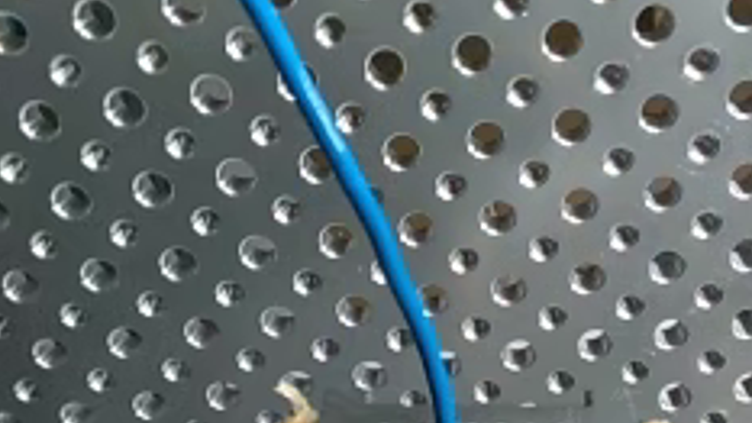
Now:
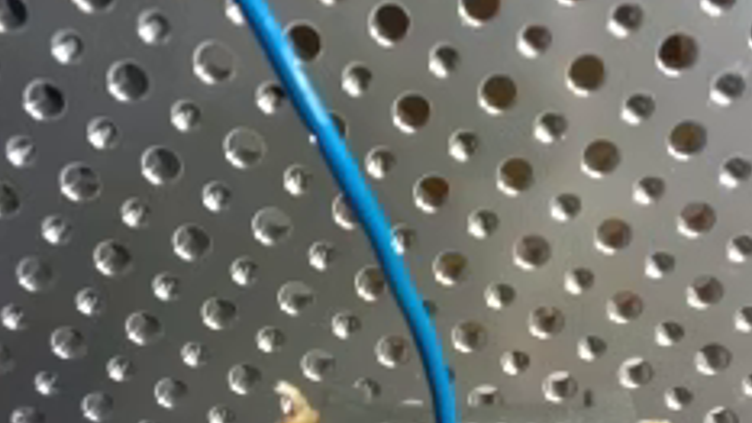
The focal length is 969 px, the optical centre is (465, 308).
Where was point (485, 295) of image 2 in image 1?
[449, 259]
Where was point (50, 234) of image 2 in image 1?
[6, 172]
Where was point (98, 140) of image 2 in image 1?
[60, 78]
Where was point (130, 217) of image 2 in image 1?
[90, 160]
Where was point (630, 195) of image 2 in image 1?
[600, 166]
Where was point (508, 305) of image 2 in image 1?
[471, 270]
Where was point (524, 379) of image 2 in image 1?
[484, 346]
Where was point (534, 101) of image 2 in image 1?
[508, 65]
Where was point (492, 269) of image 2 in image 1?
[457, 233]
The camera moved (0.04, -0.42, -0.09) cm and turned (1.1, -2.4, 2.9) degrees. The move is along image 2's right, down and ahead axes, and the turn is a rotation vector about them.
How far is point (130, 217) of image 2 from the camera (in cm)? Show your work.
Match in image 1: (90, 160)
Lens distortion: small
Corrected for the turn = (90, 160) rotated by (-1.1, 2.4, -2.9) degrees = (130, 199)
Disparity in y = 199 - 217 = -18 px
Pixels from centre = 199 - 308 = -109 px
Depth = (focal length × move down - pixels from centre × move ahead) / disparity = (969 × (-0.42) - (-109) × (-0.09)) / (-18) = (-406.98 - 9.81) / (-18) = -416.79 / (-18) = 23.2 cm
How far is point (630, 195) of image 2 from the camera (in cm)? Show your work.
Match in image 1: (600, 166)
Lens distortion: small
Corrected for the turn = (600, 166) rotated by (-1.1, 2.4, -2.9) degrees = (634, 176)
Disparity in y = 176 - 195 = -19 px
Pixels from centre = 176 - 308 = -132 px
Depth = (focal length × move down - pixels from centre × move ahead) / disparity = (969 × (-0.42) - (-132) × (-0.09)) / (-19) = (-406.98 - 11.88) / (-19) = -418.86 / (-19) = 22.0 cm
